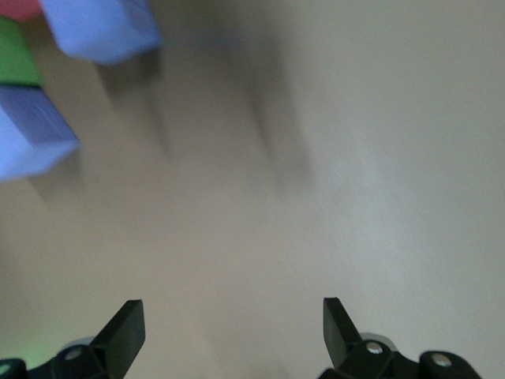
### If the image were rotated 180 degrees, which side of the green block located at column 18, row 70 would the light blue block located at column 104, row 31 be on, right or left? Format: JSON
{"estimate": "left"}

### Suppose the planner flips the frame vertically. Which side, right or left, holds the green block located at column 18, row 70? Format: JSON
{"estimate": "left"}

